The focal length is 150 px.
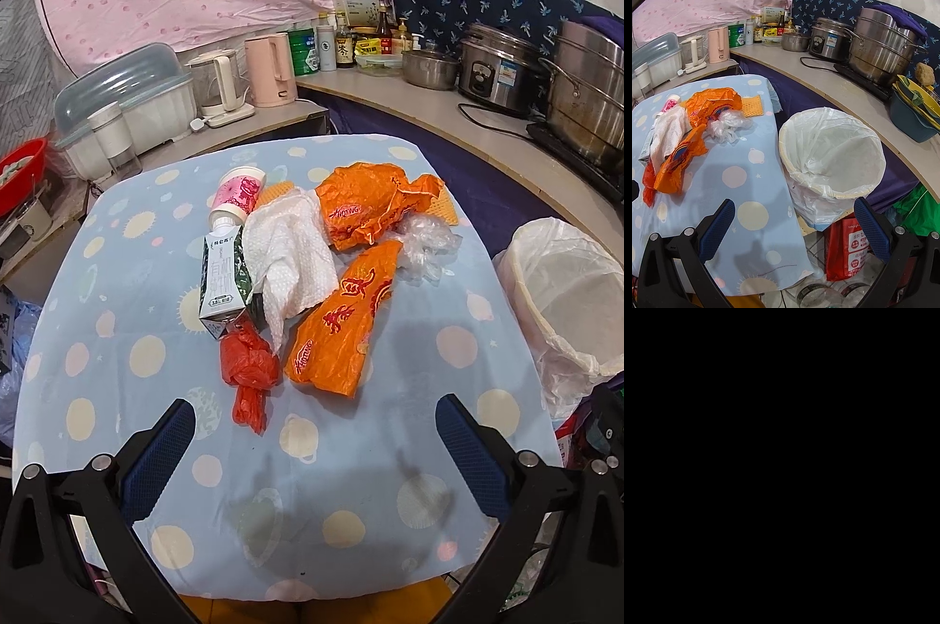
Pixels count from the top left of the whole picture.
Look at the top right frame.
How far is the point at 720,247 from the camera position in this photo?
186mm

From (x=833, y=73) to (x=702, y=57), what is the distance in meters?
0.791

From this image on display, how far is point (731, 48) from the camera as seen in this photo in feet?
2.540

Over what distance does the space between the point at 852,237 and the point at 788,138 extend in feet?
2.110

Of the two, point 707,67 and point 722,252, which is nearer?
point 722,252

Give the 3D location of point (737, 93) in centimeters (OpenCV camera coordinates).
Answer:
(-10.5, -13.0, 28.3)

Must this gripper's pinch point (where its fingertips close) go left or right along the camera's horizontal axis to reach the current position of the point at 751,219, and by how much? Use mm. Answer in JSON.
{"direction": "left", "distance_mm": 69}

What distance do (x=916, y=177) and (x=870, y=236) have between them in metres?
0.362

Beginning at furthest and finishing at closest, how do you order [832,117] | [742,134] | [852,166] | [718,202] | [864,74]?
[864,74] > [852,166] > [832,117] > [742,134] > [718,202]

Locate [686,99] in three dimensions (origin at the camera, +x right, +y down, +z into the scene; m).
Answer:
(-0.353, -0.194, 0.403)

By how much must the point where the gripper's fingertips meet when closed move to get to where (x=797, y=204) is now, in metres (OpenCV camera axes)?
(0.014, 0.063, 0.165)

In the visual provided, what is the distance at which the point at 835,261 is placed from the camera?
620 millimetres

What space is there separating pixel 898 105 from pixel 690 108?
572 mm

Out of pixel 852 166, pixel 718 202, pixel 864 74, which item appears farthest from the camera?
pixel 864 74

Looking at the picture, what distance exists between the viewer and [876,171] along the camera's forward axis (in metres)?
0.284

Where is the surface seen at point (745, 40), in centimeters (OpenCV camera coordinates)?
(-31.4, -83.1, 81.0)

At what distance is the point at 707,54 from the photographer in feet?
2.278

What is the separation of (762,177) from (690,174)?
0.154m

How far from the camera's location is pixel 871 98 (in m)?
0.466

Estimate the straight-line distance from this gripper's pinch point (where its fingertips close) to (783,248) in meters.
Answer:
0.135

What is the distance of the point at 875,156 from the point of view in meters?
0.316

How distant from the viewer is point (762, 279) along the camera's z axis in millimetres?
164

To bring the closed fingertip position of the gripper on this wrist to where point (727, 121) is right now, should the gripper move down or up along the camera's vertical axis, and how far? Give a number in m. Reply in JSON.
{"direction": "up", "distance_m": 0.110}

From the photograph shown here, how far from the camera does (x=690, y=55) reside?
0.594 meters

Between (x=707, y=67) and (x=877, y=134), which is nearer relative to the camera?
(x=877, y=134)

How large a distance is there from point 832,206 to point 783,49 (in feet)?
3.020

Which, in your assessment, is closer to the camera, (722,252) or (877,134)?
(722,252)
